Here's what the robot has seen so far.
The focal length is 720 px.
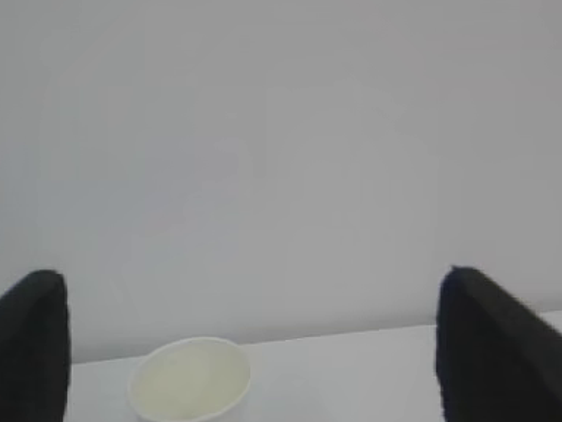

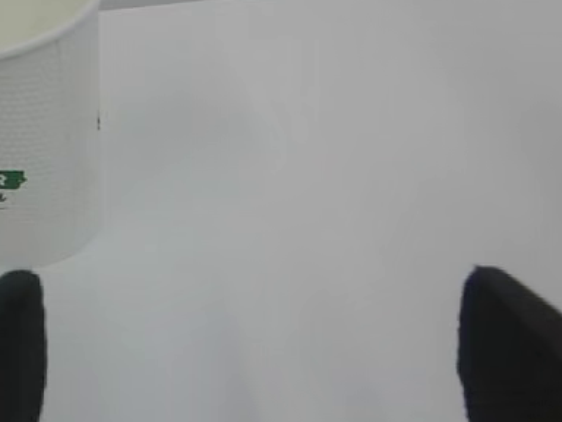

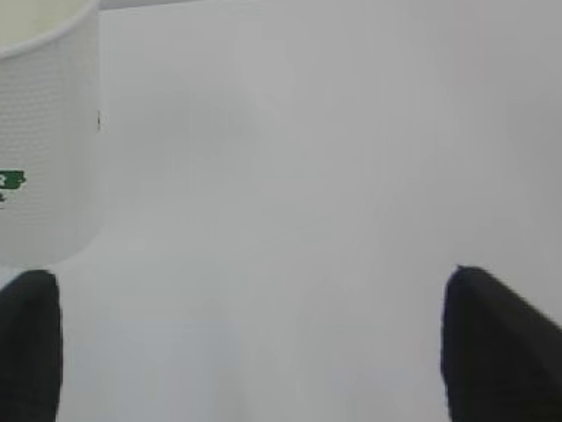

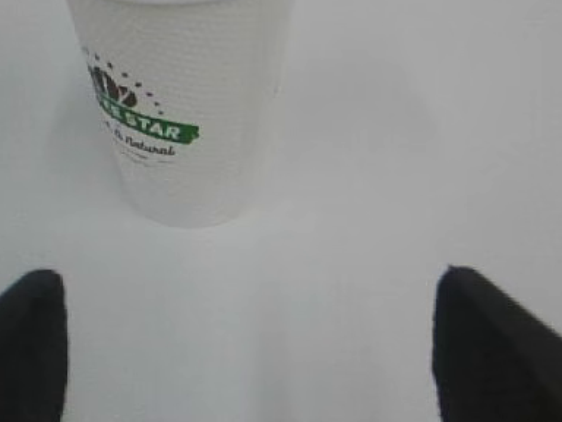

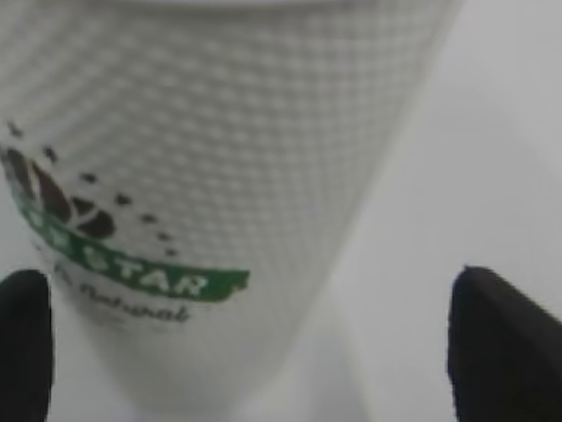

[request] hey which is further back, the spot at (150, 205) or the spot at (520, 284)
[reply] The farther one is the spot at (520, 284).
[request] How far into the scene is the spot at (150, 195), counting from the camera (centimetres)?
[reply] It's about 9.2 centimetres away.
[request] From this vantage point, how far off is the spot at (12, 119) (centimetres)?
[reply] The spot at (12, 119) sits about 8.9 centimetres away.
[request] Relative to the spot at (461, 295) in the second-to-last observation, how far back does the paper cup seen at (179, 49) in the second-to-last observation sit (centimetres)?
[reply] The paper cup seen at (179, 49) in the second-to-last observation sits 10.6 centimetres further back.
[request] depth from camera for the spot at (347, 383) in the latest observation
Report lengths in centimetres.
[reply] Approximately 16.8 centimetres.
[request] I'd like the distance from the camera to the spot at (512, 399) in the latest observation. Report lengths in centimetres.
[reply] It's about 9.6 centimetres away.
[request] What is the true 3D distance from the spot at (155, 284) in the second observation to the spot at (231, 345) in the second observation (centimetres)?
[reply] I get 4.3 centimetres.
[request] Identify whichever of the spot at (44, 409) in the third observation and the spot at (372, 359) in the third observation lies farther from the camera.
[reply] The spot at (372, 359) in the third observation is deeper.
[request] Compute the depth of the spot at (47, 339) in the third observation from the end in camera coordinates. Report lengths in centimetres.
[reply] Maybe 10.9 centimetres.
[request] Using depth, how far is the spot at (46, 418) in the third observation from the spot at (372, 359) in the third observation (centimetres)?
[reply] roughly 18.4 centimetres
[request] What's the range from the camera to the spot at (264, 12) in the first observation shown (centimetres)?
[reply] I'd say 57.8 centimetres.
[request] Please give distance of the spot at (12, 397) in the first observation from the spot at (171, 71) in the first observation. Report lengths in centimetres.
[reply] Roughly 52.1 centimetres.
